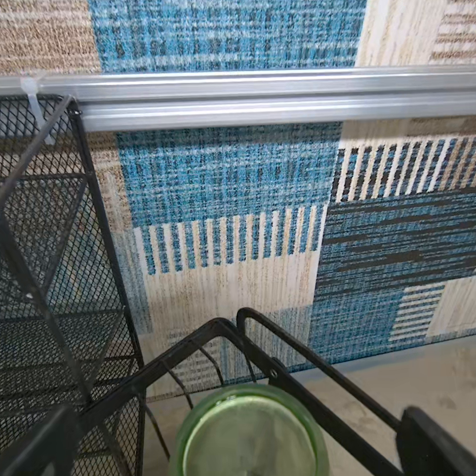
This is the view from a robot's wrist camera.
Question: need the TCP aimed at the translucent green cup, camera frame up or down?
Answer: down

